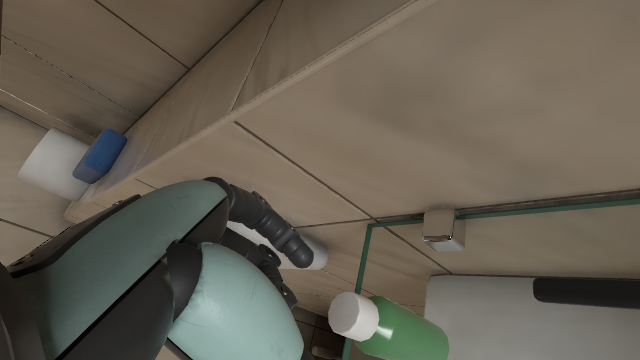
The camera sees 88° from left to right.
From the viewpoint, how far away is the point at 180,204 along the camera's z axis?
87 millimetres

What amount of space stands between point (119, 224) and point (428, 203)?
211 mm

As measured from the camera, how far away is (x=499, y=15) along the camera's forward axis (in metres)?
0.113

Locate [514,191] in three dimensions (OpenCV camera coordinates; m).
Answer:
(0.118, 0.007, 0.202)

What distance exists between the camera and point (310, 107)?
0.591ft

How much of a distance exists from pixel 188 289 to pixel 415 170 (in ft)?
0.545

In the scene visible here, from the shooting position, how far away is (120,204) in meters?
0.080

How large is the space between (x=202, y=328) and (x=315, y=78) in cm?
12.3

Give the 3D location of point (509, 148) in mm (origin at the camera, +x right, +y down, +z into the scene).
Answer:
(96, -16, 170)

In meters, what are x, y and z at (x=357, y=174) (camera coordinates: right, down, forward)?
(0.026, -0.004, 0.231)

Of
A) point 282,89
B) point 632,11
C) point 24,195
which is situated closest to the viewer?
point 632,11

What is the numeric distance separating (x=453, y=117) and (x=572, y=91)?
46mm

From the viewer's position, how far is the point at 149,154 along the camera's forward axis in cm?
33.7

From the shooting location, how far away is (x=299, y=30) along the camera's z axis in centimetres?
19.2

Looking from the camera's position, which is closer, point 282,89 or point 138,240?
point 138,240

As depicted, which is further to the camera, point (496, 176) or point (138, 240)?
point (496, 176)

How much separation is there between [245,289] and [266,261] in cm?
7.0

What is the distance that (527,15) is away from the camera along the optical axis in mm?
111

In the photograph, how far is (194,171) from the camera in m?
0.299

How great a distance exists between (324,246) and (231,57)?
0.771ft

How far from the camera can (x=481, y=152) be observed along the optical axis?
7.01 inches

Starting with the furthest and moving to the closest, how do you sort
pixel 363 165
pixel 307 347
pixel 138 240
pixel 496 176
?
pixel 307 347
pixel 363 165
pixel 496 176
pixel 138 240

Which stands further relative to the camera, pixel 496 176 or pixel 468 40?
pixel 496 176
